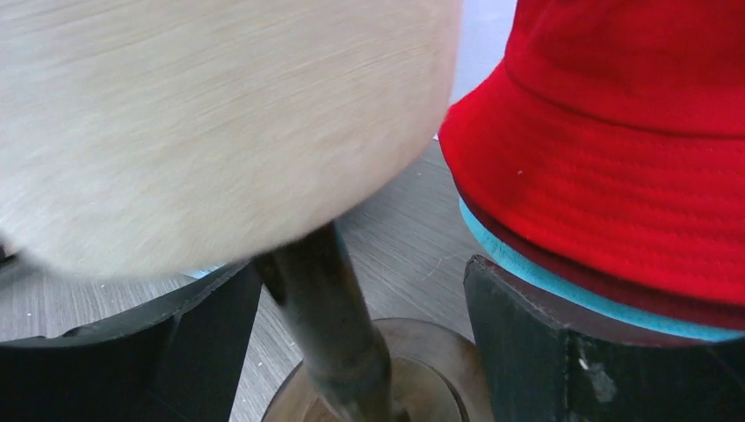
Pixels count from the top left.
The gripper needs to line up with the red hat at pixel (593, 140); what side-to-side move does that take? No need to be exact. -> Just about 0.09 m right.
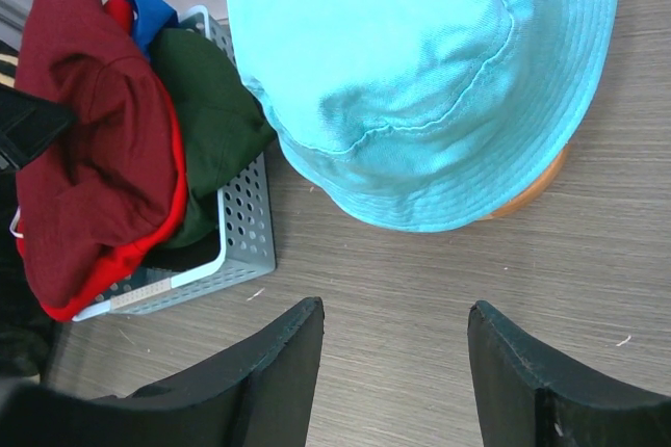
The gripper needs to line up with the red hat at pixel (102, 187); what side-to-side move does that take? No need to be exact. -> Just about 0.26 m left.
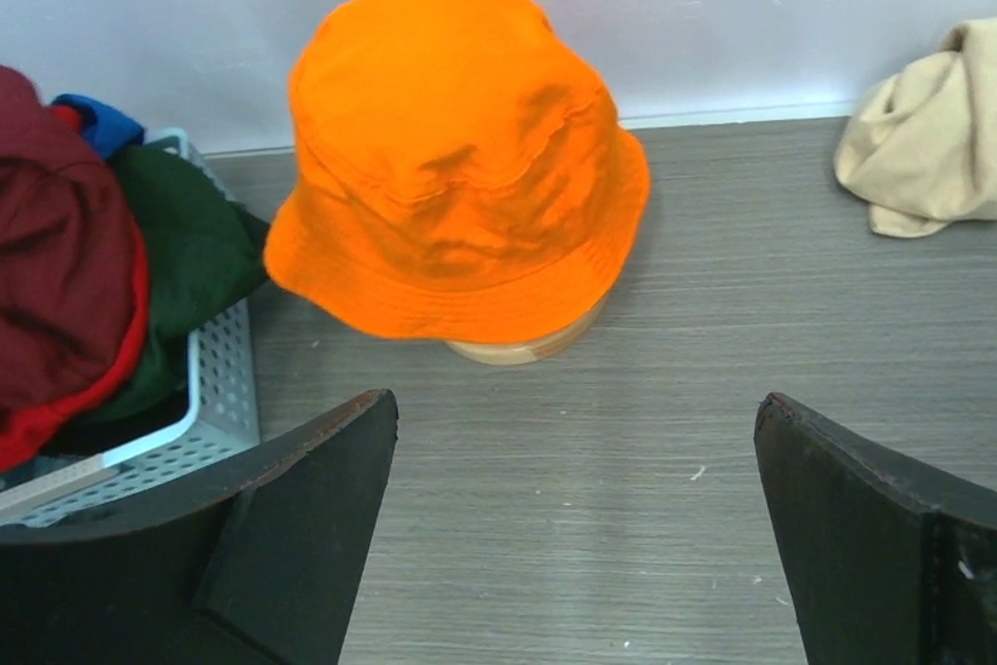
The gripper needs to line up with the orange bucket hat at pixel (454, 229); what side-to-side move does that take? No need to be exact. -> Just about 0.06 m left.
